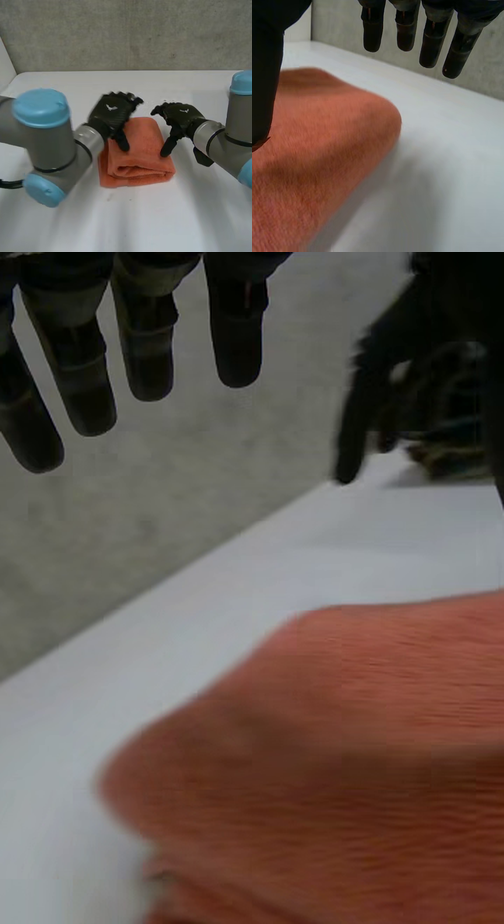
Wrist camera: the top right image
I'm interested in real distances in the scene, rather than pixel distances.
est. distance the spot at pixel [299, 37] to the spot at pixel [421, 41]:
50 cm
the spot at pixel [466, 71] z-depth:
59 cm
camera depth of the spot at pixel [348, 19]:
75 cm
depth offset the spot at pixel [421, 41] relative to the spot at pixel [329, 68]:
9 cm
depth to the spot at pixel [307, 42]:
81 cm
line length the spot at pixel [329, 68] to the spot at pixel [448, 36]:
34 cm
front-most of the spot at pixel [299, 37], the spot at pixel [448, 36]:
the spot at pixel [448, 36]
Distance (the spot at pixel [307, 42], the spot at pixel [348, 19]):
19 cm
